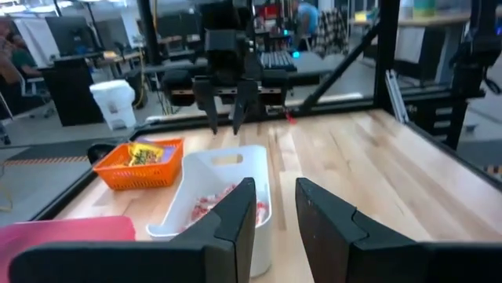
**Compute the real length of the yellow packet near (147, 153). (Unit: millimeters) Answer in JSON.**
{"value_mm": 61}

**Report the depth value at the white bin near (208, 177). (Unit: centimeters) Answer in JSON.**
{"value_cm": 44}

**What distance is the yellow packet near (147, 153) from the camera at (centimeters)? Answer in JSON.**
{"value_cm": 50}

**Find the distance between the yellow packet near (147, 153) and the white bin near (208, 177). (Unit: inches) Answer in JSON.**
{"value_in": 6}

